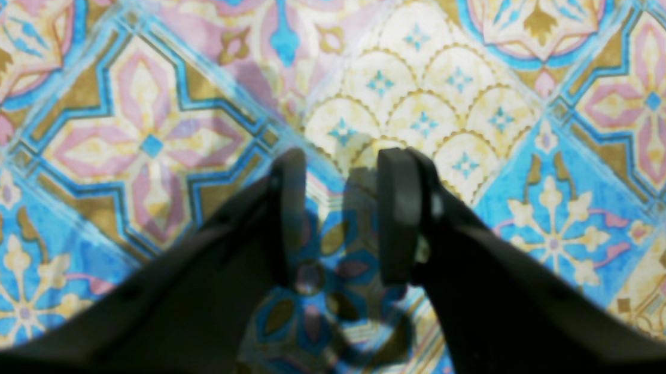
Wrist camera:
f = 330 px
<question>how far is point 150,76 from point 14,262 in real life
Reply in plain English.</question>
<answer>They're about 10.0 centimeters apart.</answer>
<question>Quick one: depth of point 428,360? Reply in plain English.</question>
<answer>Its depth is about 15.1 centimeters.</answer>
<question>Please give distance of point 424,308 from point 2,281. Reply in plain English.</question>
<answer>Around 18.7 centimeters, point to point.</answer>
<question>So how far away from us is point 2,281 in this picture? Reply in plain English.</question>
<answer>14.7 centimeters from the camera.</answer>
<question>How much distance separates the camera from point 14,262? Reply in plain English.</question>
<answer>I'd say 14.7 centimeters.</answer>
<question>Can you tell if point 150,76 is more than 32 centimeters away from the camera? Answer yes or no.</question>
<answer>no</answer>
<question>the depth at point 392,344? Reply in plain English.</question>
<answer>Point 392,344 sits about 15.1 centimeters away.</answer>
